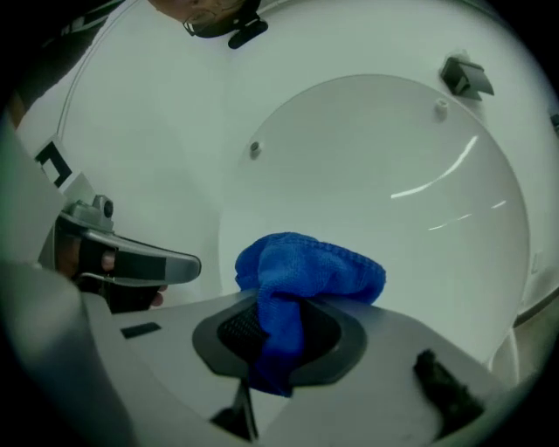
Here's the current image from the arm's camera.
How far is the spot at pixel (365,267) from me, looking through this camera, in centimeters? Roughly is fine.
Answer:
Approximately 7 centimeters.
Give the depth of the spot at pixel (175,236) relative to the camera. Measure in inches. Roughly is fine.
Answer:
It's 17 inches away.
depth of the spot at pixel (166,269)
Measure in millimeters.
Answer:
Depth: 84 millimeters.
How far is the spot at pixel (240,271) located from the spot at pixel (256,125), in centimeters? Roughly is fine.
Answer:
It's about 63 centimeters.
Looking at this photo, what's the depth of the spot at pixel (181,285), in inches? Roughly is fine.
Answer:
The camera is 16 inches from the spot at pixel (181,285).
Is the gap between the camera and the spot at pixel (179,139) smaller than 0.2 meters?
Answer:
no
